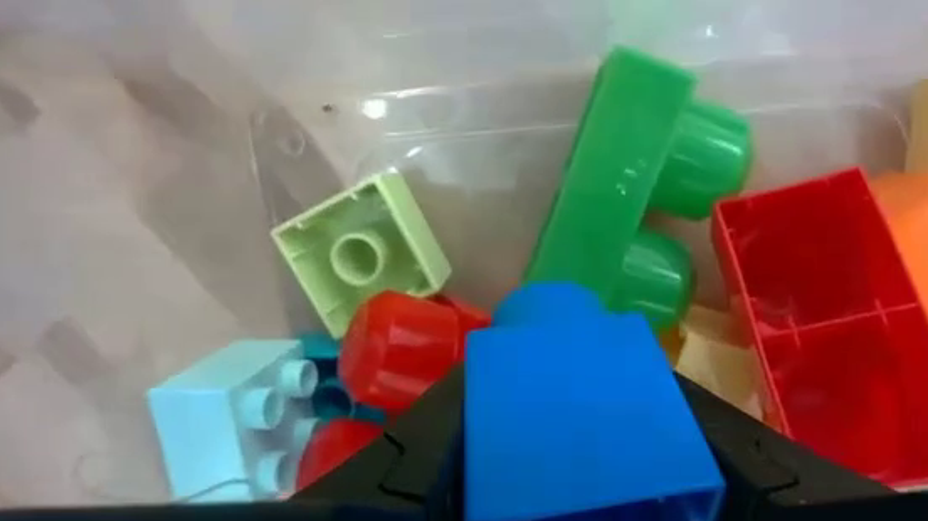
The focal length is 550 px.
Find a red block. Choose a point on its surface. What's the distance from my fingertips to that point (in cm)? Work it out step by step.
Where the fingertips would meet: pixel (566, 393), depth ≈ 10.9 cm
Red block: pixel (863, 399), depth ≈ 11.1 cm
Ahead = object depth − fingertip depth = 11.1 − 10.9 = 0.2 cm
Right of the fingertips ≈ 6.1 cm
Down from the fingertips ≈ 0.2 cm
Straight-line distance = √(ahead² + right² + down²) = √(0.2² + 6.1² + 0.2²) = 6.1 cm
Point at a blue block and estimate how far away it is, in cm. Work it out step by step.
Position in the image: (594, 479)
Opposite edges: (464, 443), (705, 443)
Size in pixels = 705 − 464 = 241 px
Real size ≈ 3.0 cm
Depth = focal length × real size / size in pixels = 550 × 3.0 / 241 = 6.8 cm
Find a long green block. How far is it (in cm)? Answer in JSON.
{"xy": [661, 155], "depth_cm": 11.7}
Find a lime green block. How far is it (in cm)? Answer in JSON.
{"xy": [358, 247], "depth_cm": 13.9}
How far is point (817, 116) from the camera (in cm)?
14.3
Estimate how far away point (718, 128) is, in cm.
12.2
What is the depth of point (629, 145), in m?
0.117
